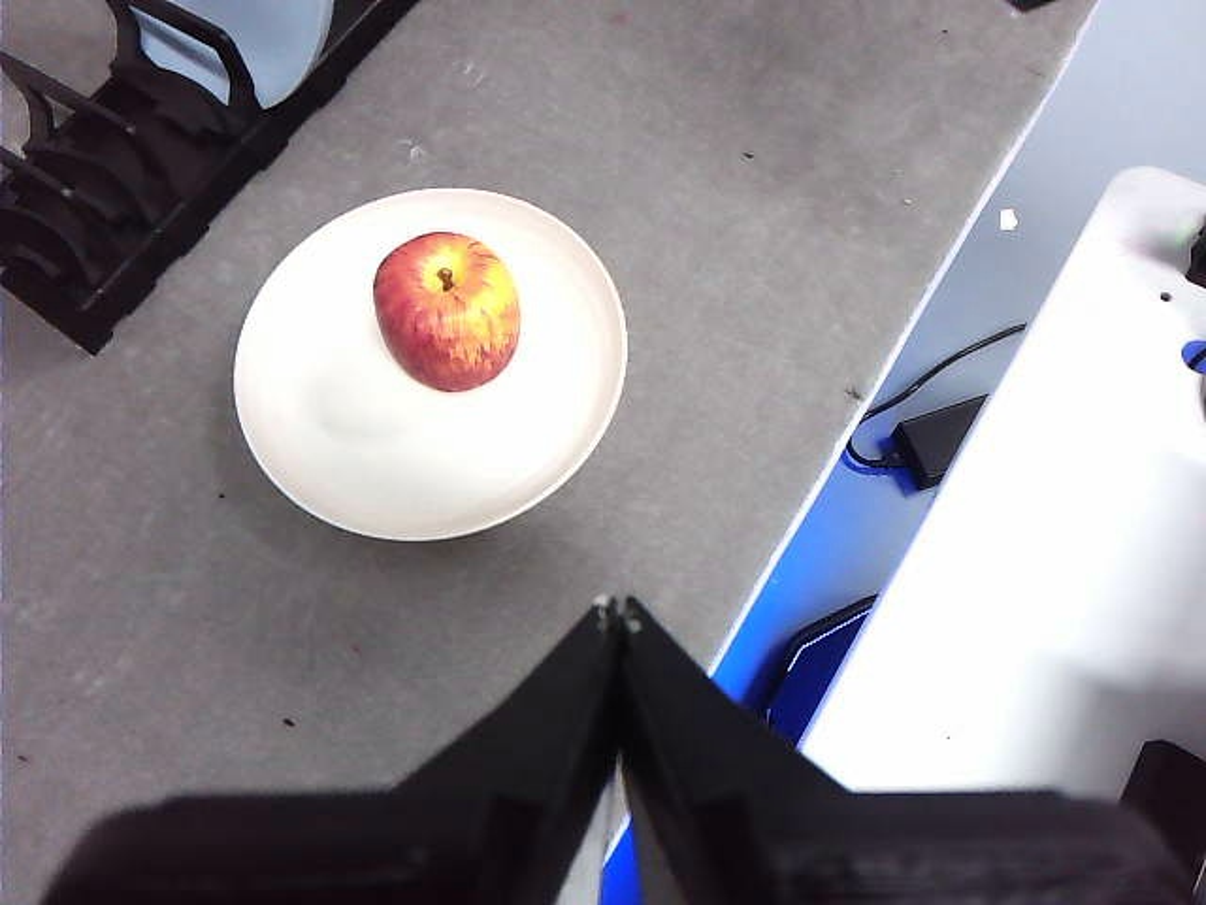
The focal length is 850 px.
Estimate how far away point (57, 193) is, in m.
0.47
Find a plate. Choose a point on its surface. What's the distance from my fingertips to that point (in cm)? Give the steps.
Where the fingertips would meet: at (616, 626), depth ≈ 13.3 cm
Plate: at (375, 453), depth ≈ 43.9 cm
Ahead = object depth − fingertip depth = 43.9 − 13.3 = 30.6 cm
Right of the fingertips ≈ -12.3 cm
Down from the fingertips ≈ -2.7 cm
Straight-line distance = √(ahead² + right² + down²) = √(30.6² + (-12.3)² + (-2.7)²) = 33.1 cm
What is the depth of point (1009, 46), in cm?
52.8
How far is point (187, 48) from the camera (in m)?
0.50
